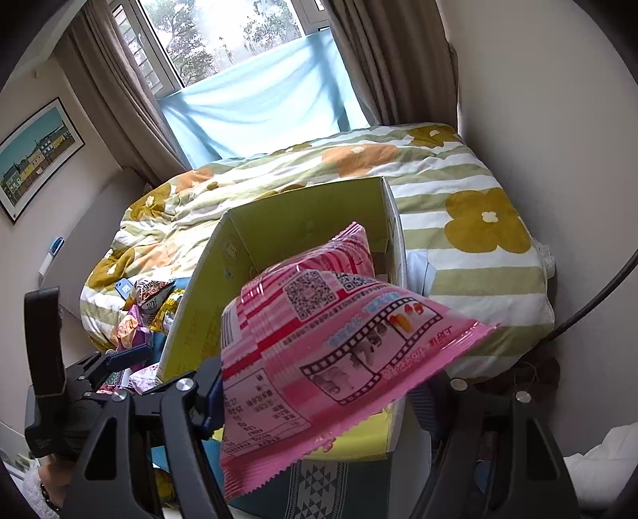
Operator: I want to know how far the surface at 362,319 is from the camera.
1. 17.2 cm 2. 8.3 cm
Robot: 2.
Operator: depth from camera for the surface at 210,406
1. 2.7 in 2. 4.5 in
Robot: 1.
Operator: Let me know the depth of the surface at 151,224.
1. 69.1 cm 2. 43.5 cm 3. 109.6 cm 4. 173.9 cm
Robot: 3.
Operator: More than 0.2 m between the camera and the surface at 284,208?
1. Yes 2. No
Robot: 1.
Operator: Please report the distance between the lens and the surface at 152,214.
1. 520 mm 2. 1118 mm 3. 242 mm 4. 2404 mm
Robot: 2.
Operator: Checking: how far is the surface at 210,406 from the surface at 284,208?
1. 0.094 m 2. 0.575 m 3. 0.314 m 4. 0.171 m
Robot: 3.
